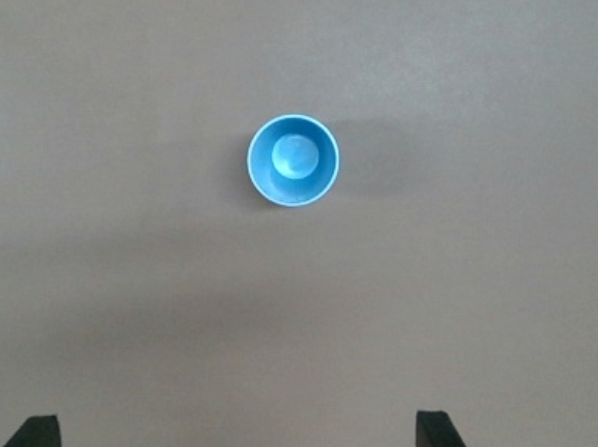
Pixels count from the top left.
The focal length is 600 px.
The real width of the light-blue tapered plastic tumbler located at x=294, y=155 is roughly 0.089m.
